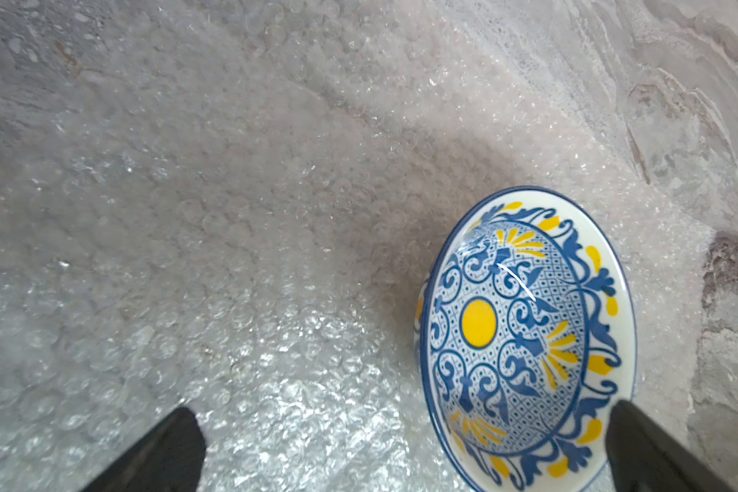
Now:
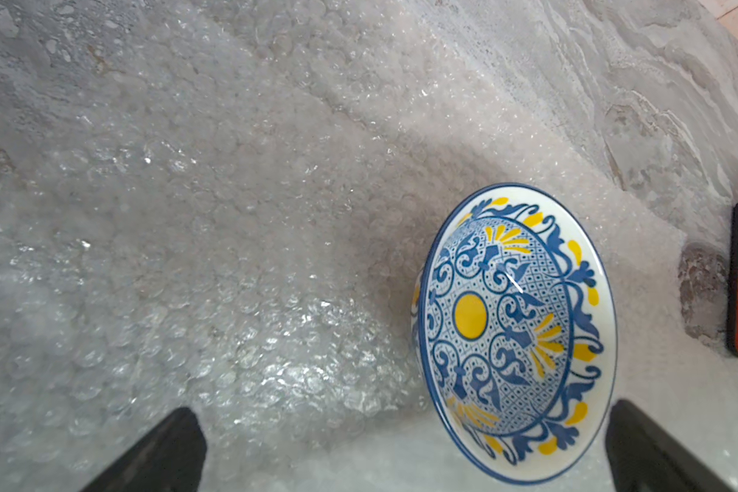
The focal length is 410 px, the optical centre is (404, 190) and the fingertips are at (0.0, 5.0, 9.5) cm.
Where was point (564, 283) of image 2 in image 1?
[580, 290]
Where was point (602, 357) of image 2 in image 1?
[619, 371]
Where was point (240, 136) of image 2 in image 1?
[230, 137]
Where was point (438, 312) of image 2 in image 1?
[445, 320]
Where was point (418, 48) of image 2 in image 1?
[426, 33]
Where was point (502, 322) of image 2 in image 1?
[512, 328]
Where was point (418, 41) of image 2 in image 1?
[426, 25]
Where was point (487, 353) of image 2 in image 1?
[495, 361]
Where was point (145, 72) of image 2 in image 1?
[122, 69]
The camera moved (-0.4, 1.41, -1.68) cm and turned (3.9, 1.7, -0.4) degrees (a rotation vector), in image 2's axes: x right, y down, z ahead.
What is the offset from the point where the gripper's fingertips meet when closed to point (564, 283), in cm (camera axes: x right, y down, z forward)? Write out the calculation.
Match in image 1: (580, 290)
Lens distortion: small
Corrected for the turn = (580, 290) rotated by (-3.9, -1.7, 0.4) degrees = (568, 320)
Parallax in y = 320 - 283 = 37 px
Pixels from centre = 320 - 190 = 130 px
Depth = (focal length * move down - pixels from centre * move ahead) / parallax = (410 * 1.41 - 130 * (-1.68)) / 37 = (578.1 - (-218.4)) / 37 = 796.5 / 37 = 21.5 cm
Right of the camera: about 8.4 cm
Down from the camera: about 4.5 cm
From the fingertips = (right, down, depth) - fingertips = (8.4, 4.5, 21.5) - (0.0, 5.0, 9.5) = (8.4, -0.5, 12.0) cm
Would the fingertips close on that exact spot? no
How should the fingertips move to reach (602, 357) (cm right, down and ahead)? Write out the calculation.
Match in image 1: (619, 371)
Lens distortion: small
Corrected for the turn = (619, 371) rotated by (-3.9, -1.7, 0.4) degrees = (609, 404)
Parallax in y = 404 - 357 = 47 px
Pixels from centre = 404 - 190 = 214 px
Depth = (focal length * move down - pixels from centre * move ahead) / parallax = (410 * 1.41 - 214 * (-1.68)) / 47 = (578.1 - (-359.52)) / 47 = 937.62 / 47 = 19.9 cm
Right of the camera: about 9.7 cm
Down from the camera: about 7.7 cm
From the fingertips = (right, down, depth) - fingertips = (9.7, 7.7, 19.9) - (0.0, 5.0, 9.5) = (9.7, 2.7, 10.4) cm
Would the fingertips close on that exact spot? no
